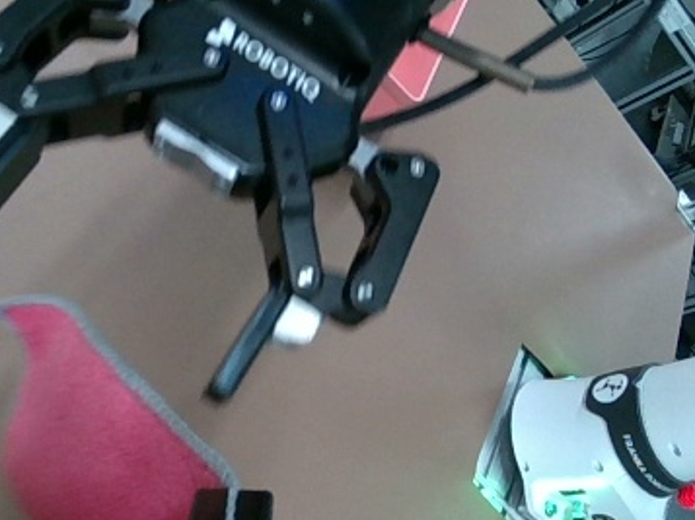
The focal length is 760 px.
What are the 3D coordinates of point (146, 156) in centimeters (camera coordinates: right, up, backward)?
(-17.1, 8.8, -63.0)

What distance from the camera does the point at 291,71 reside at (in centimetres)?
25.4

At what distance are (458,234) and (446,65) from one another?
0.814ft

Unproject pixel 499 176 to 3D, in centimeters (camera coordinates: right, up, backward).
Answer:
(19.5, 10.9, -100.0)

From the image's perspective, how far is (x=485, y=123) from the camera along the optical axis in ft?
3.350

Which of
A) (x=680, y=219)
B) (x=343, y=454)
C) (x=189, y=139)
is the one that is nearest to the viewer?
(x=189, y=139)

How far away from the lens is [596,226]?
1.133m

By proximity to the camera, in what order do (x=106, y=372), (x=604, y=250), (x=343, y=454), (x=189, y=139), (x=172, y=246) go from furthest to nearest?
(x=604, y=250) > (x=343, y=454) > (x=172, y=246) > (x=189, y=139) > (x=106, y=372)

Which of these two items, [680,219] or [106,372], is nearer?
[106,372]

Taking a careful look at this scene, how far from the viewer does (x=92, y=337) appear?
0.671ft

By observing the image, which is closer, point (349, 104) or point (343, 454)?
point (349, 104)

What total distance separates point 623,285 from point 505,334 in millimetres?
326

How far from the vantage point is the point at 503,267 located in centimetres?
93.7

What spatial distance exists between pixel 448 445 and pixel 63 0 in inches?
24.68

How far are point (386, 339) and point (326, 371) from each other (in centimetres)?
9.2

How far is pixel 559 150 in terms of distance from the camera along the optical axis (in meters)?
1.136

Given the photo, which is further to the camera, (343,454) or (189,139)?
(343,454)

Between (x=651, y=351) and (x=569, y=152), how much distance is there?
31.0cm

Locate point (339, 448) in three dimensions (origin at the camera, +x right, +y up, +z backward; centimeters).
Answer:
(-0.8, -16.6, -67.0)

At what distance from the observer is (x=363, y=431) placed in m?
0.696

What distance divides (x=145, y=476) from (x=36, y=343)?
0.058 m

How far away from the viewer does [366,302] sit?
0.791 feet

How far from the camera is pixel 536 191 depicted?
1052mm
